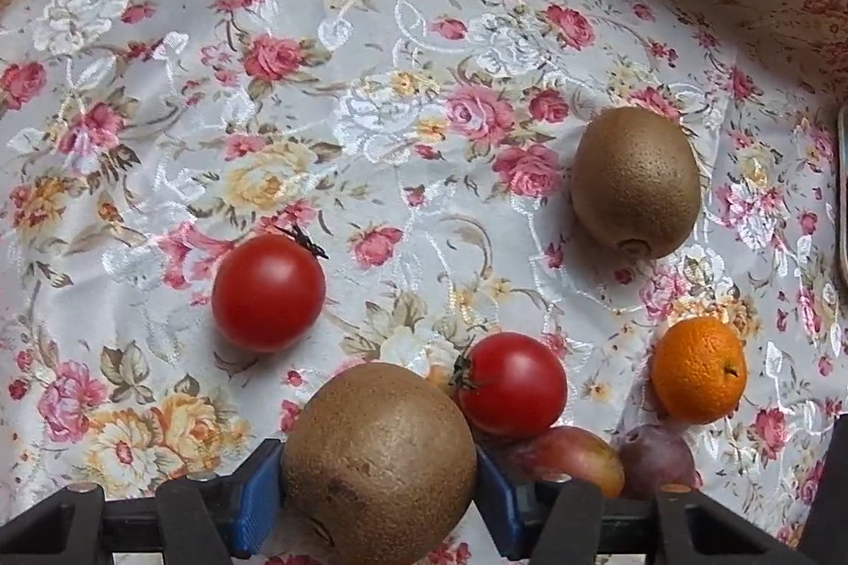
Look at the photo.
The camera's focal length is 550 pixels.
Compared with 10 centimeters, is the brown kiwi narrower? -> Yes.
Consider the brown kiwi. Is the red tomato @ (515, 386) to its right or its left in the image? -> Right.
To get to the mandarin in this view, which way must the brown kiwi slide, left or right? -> Right.
